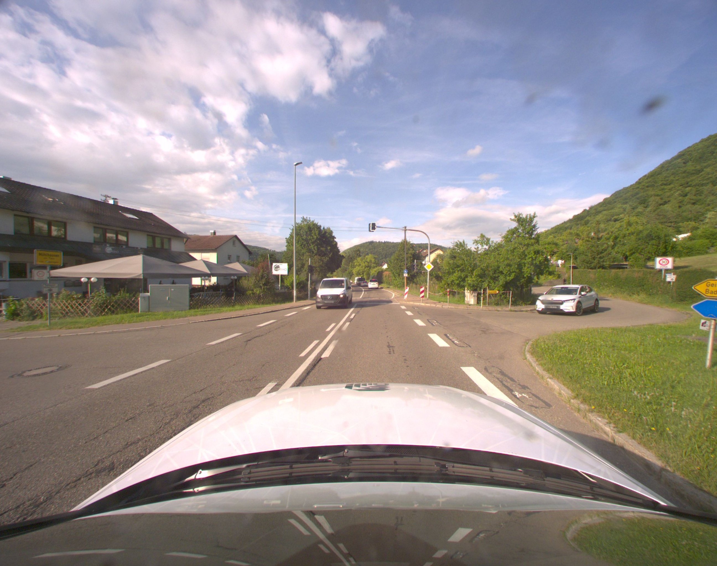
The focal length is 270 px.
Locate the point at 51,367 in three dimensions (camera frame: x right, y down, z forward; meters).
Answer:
(-6.44, 1.75, 5.55)

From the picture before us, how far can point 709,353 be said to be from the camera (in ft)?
19.7

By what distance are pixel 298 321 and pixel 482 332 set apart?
701 centimetres

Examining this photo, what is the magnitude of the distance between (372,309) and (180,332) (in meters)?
8.78

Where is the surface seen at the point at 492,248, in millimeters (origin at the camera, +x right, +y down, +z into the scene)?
(9406, -2332, 19539)

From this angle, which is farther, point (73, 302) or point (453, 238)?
point (453, 238)

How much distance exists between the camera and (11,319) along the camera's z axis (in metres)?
14.4

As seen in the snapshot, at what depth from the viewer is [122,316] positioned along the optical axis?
13543 mm

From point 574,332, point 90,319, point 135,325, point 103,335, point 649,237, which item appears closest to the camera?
point 574,332

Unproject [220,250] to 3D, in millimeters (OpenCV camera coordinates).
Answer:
(-22594, -4853, 42513)

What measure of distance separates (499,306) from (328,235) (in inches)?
1972

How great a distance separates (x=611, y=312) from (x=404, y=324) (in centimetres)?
1363

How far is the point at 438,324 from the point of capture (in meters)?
9.52

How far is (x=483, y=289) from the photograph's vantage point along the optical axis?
16.4m

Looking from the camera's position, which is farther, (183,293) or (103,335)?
(183,293)

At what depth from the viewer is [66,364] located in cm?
562

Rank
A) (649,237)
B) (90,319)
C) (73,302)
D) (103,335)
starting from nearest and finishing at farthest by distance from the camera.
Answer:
(103,335) < (90,319) < (73,302) < (649,237)

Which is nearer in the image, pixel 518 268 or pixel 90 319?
pixel 90 319

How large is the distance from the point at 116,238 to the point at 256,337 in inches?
1090

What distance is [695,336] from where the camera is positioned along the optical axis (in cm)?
773

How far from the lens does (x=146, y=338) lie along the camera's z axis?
8.59 m

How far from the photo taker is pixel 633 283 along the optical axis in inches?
927

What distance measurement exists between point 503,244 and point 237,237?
41.4m
